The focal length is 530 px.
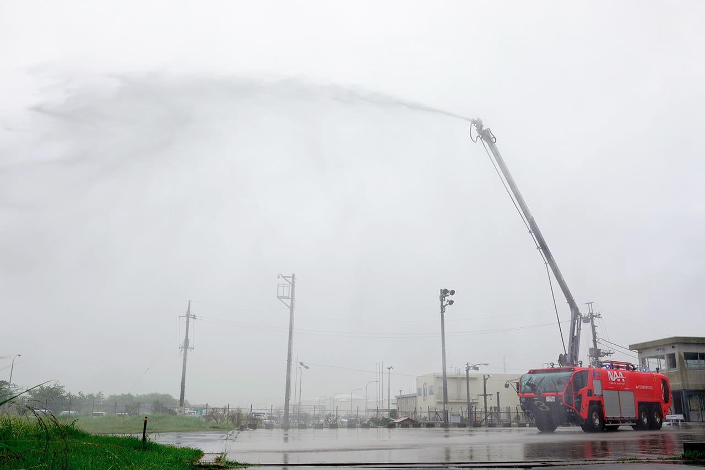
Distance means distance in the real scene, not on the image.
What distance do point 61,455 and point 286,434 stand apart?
18.0 m

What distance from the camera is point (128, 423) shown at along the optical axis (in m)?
26.7

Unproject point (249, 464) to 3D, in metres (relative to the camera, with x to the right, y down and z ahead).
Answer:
(-1.87, 4.15, 9.53)

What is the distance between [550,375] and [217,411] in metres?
27.8

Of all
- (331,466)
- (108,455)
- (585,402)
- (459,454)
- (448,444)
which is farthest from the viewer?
(585,402)

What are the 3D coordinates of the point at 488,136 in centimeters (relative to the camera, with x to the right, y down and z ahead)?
(656, -475, 2548)

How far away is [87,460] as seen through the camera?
600 cm

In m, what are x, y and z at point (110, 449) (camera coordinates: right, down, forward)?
(-3.52, 3.12, 7.69)

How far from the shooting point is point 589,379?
2275cm

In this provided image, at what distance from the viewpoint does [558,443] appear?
14.3 meters

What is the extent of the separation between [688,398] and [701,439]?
117 ft

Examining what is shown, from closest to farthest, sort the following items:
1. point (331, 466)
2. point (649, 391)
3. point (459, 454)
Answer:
1. point (331, 466)
2. point (459, 454)
3. point (649, 391)

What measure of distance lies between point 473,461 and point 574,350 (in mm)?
19461

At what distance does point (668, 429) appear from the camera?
85.9ft

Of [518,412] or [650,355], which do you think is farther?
[650,355]

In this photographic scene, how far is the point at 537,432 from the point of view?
23391 millimetres

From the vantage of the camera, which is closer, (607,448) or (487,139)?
(607,448)

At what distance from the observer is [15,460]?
14.6 feet

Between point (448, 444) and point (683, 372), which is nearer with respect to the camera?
point (448, 444)

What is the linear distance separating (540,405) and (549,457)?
1426cm

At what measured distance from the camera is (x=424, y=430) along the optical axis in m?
28.7

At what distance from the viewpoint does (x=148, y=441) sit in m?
10.9

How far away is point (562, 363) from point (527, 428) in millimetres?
5244
